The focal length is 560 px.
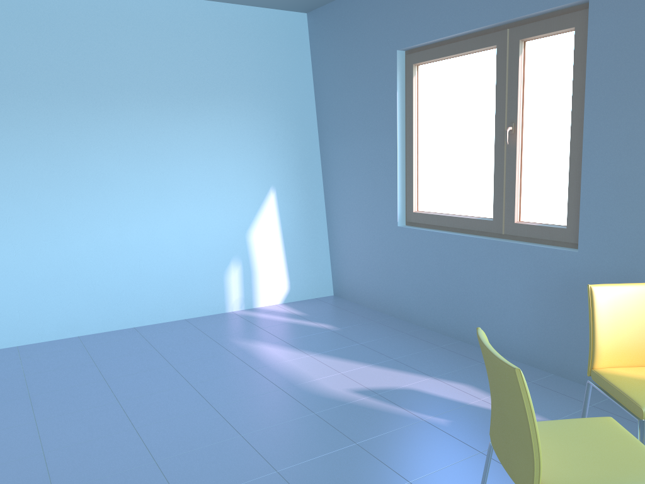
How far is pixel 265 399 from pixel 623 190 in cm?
206

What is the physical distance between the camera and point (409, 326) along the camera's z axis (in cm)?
409

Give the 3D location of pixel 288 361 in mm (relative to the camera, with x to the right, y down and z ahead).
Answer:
(-208, 735, 3441)

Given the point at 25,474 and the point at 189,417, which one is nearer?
the point at 25,474

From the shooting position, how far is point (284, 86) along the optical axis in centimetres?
483

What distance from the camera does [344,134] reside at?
4.64 m

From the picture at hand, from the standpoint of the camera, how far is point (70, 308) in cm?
400

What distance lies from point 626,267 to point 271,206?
2817 mm

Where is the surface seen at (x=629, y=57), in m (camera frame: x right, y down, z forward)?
(1.43, -0.86, 2.61)

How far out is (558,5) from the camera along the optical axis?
2885 millimetres

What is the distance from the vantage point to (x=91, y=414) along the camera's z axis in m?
2.79

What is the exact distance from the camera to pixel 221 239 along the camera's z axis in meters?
4.50

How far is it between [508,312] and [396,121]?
5.22 feet

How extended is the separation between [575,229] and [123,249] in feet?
9.98

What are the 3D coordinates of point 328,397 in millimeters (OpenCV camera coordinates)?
(31, 811, 2907)

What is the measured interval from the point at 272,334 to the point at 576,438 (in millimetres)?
2547

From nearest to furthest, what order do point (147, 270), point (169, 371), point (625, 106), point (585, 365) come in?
point (625, 106) < point (585, 365) < point (169, 371) < point (147, 270)

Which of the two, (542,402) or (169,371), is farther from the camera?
(169,371)

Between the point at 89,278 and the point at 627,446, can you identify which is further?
the point at 89,278

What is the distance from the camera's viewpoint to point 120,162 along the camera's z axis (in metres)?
4.11

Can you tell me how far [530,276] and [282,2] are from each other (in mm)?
2997

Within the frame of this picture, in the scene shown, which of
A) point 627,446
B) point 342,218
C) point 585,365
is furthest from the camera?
point 342,218

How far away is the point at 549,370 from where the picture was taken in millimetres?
3157
